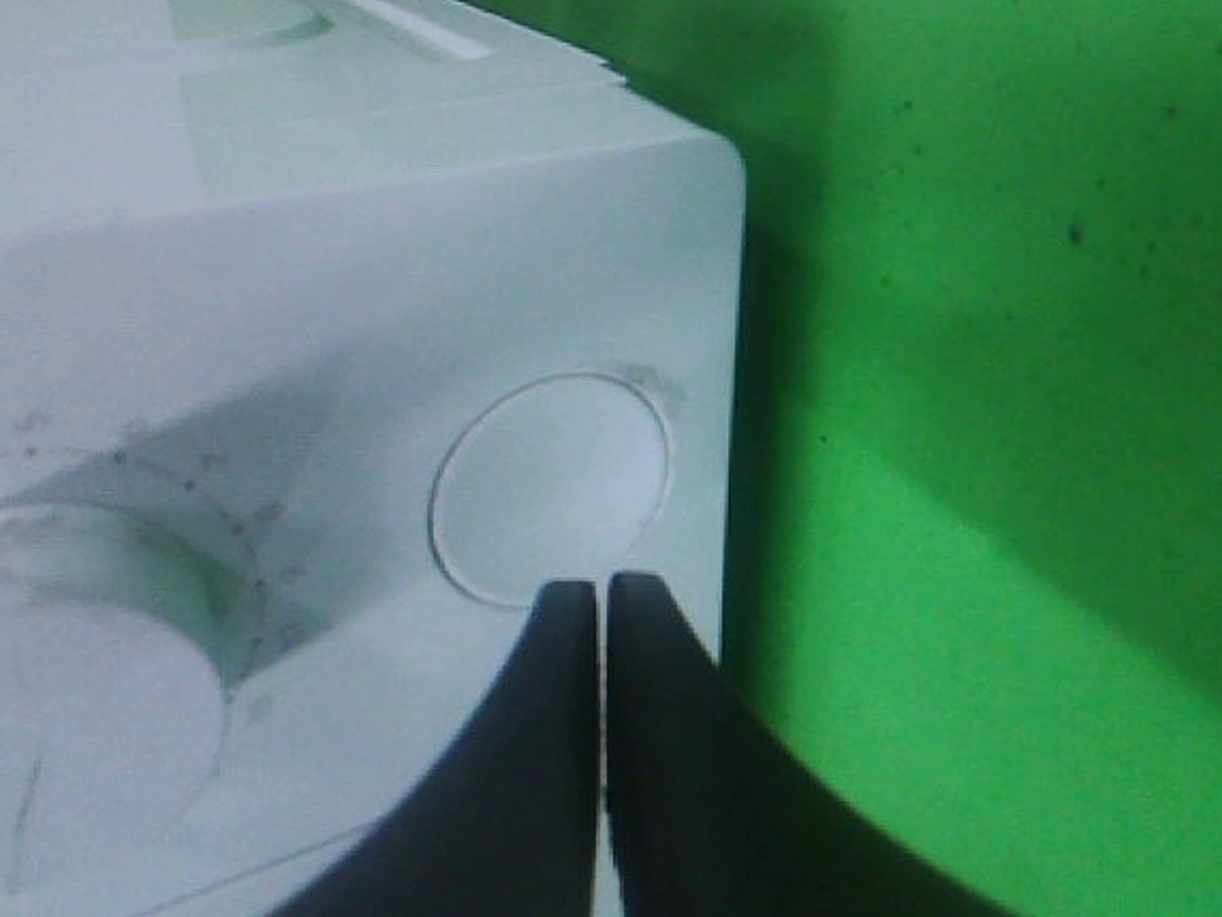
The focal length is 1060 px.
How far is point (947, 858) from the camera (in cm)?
14.3
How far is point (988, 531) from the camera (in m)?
0.13
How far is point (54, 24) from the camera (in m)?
0.18
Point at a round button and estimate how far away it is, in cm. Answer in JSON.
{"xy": [547, 488], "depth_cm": 13.7}
